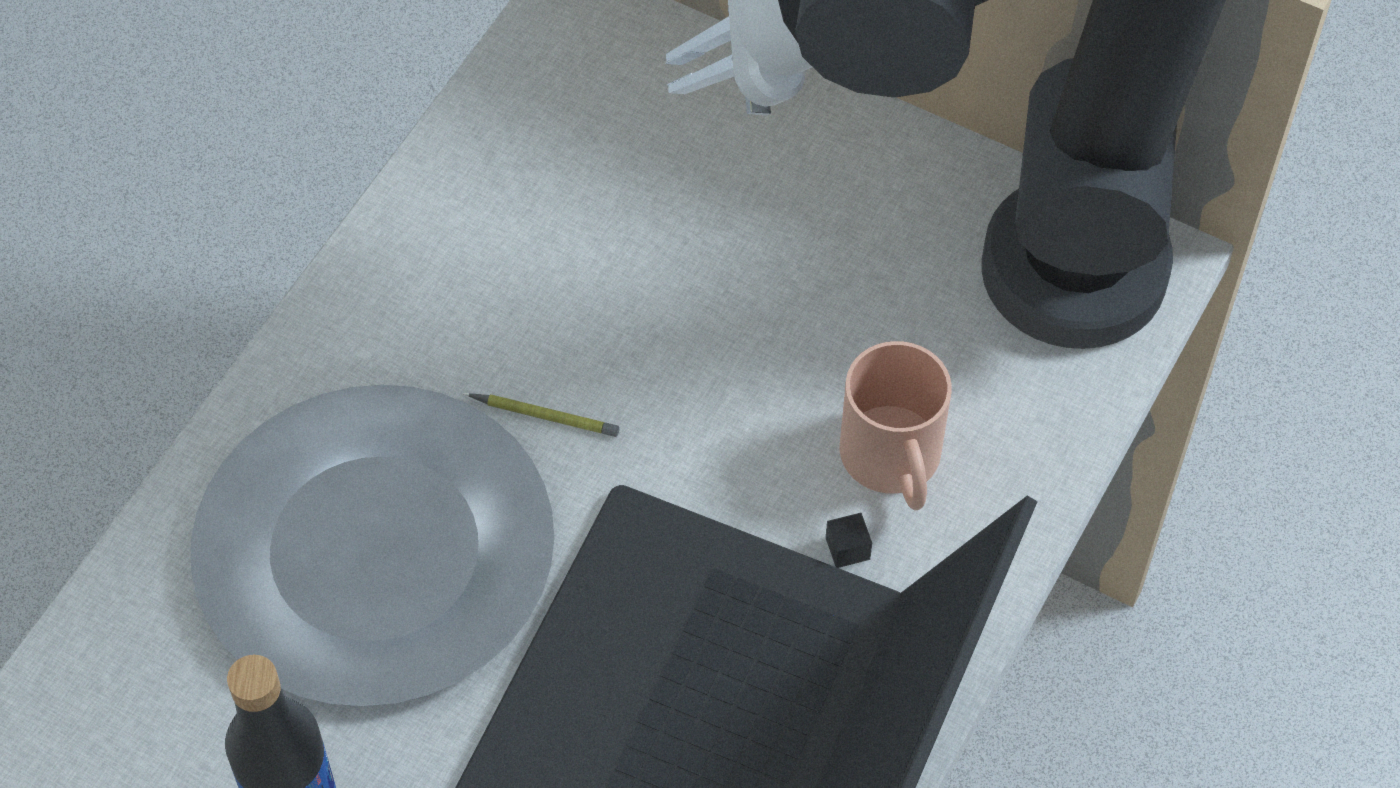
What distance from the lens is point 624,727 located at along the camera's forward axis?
1.831 metres

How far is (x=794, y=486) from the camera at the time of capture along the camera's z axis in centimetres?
194.3

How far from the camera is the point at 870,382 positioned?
1.937 metres

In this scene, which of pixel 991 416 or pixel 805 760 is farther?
pixel 991 416

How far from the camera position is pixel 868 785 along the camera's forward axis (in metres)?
1.676

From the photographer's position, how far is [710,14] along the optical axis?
2.167 metres

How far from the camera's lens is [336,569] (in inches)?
74.87

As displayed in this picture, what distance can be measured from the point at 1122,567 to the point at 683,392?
700 millimetres

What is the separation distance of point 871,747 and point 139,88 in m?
1.485

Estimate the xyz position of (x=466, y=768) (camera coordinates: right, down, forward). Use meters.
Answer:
(-0.159, 0.255, 1.816)

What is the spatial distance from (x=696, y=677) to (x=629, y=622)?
0.064 m

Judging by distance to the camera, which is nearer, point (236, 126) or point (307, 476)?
point (307, 476)

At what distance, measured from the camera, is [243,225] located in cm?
280.2

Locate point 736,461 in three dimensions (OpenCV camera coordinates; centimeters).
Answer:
(2.7, 4.9, 195.4)

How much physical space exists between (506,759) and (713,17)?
671 millimetres

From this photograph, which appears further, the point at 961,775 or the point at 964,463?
the point at 961,775

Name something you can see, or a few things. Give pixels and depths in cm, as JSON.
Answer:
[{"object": "bottle", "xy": [272, 732], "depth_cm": 164.4}, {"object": "mug", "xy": [895, 401], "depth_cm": 196.8}]

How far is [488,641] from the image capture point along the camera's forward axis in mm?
1862
